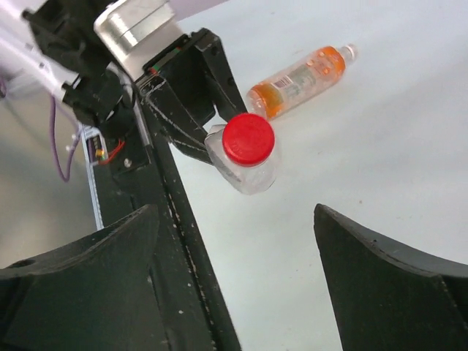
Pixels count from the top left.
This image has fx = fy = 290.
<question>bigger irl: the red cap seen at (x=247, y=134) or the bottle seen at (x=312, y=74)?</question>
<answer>the bottle</answer>
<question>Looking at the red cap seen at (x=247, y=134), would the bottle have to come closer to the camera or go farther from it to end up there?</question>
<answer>closer</answer>
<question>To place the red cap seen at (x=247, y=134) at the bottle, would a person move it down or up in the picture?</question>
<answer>up</answer>
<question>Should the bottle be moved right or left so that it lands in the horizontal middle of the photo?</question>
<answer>left</answer>
